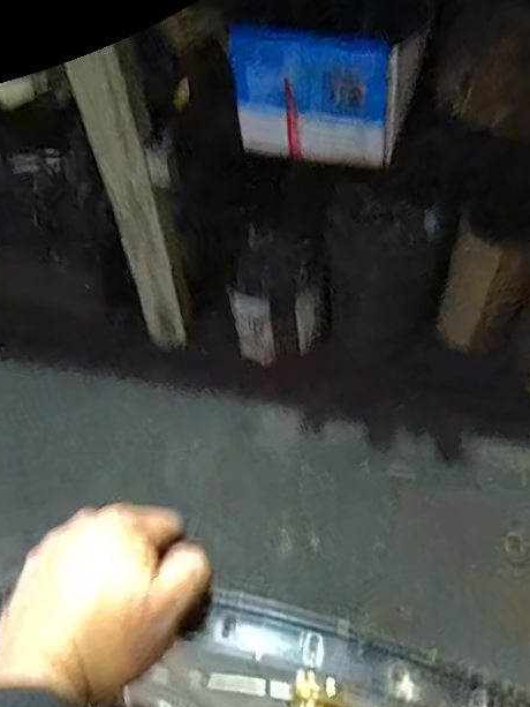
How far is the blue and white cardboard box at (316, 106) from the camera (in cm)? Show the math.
Endpoints: (227, 52), (423, 52)
Real span ≈ 23.4 cm
Apparent span = 423 - 227 = 196 px
Focal length ≈ 650 px
Depth = focal length × real span / apparent span = 650 × 23.4 / 196 = 77.6 cm
